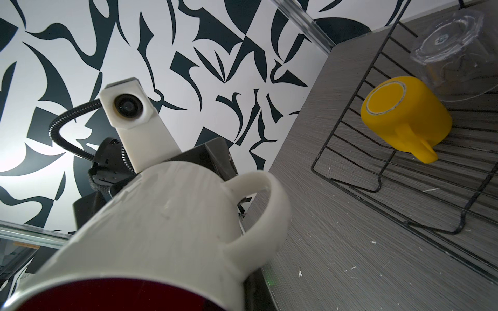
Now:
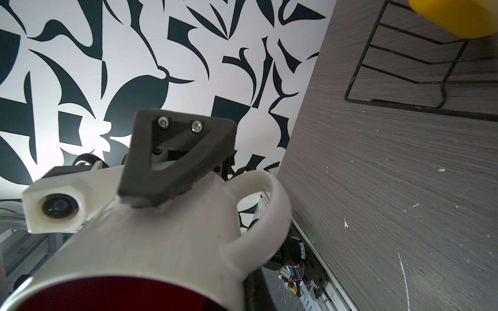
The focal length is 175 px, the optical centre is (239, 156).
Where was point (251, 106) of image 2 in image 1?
[234, 143]
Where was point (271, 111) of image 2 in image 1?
[251, 151]
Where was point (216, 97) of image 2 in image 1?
[204, 128]
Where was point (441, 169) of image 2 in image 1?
[373, 241]
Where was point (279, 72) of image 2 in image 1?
[264, 120]
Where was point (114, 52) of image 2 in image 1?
[114, 67]
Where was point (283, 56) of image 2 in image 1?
[269, 107]
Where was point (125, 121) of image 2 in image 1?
[106, 131]
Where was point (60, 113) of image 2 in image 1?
[37, 108]
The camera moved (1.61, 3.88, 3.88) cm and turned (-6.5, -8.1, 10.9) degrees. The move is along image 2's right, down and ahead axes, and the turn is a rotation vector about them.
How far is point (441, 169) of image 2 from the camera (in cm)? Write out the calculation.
Same point in image 1: (373, 241)
Lens distortion: small, but non-square pixels can throw off triangulation
Estimated depth ≈ 24.0 cm
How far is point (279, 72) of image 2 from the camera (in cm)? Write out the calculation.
Same point in image 1: (264, 120)
Lens distortion: small, but non-square pixels can throw off triangulation
Estimated depth ≈ 59.3 cm
